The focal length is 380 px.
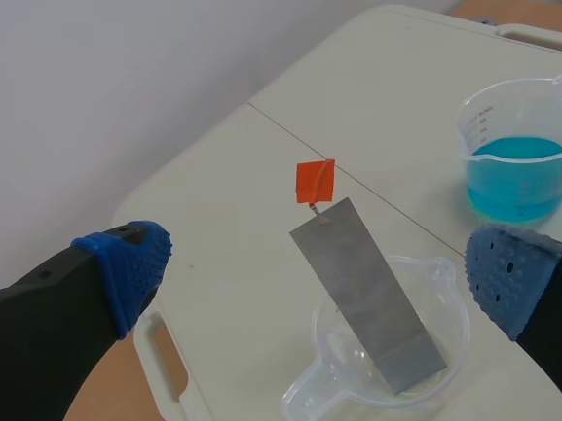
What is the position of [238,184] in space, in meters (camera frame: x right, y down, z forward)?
(-0.054, -0.033, 0.484)

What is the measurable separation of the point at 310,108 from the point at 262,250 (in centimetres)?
21.9

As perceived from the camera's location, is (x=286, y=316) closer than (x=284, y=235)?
Yes

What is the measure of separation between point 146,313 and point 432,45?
480 mm

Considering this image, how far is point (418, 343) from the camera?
0.873ft

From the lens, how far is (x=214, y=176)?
1.677 feet

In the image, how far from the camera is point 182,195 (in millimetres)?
513

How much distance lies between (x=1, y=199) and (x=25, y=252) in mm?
110

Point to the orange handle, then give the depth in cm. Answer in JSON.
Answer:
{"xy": [316, 182], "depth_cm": 21.2}

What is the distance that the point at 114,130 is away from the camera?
64.1cm

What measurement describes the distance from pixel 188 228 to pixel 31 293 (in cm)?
40.9

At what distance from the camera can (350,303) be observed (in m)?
0.258

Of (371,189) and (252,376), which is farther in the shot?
(371,189)

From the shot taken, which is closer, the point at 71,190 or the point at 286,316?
the point at 286,316

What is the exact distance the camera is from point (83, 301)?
0.264ft

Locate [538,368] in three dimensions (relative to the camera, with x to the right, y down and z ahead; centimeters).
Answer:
(17.5, 10.8, 25.2)

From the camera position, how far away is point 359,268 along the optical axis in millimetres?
251

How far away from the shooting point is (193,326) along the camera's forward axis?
37.9 cm
